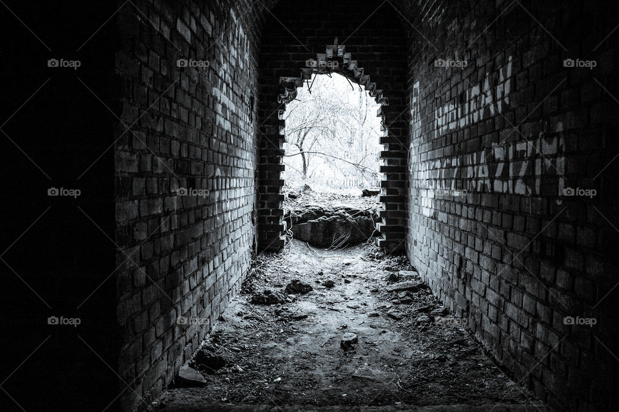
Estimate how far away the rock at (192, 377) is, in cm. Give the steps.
Endpoints: (174, 380), (206, 380)
Actual size ≈ 21.3 cm
Size in the image = 206 − 174 = 32 px
Focal length ≈ 380 px
Distance from the camera = focal length × actual size / size in the image = 380 × 21.3 / 32 = 252.9 cm
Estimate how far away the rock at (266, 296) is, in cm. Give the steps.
Endpoints: (251, 298), (286, 298)
Actual size ≈ 38.3 cm
Size in the image = 286 − 251 = 35 px
Distance from the camera = focal length × actual size / size in the image = 380 × 38.3 / 35 = 415.8 cm
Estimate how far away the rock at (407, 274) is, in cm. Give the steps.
Endpoints: (398, 272), (418, 275)
Actual size ≈ 26.8 cm
Size in the image = √((418 − 398)² + (275 − 272)²) = 20 px
Distance from the camera = focal length × actual size / size in the image = 380 × 26.8 / 20 = 509.2 cm
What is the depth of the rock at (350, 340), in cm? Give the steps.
Endpoints: (340, 340), (358, 340)
Actual size ≈ 14.9 cm
Size in the image = 358 − 340 = 18 px
Distance from the camera = focal length × actual size / size in the image = 380 × 14.9 / 18 = 314.6 cm
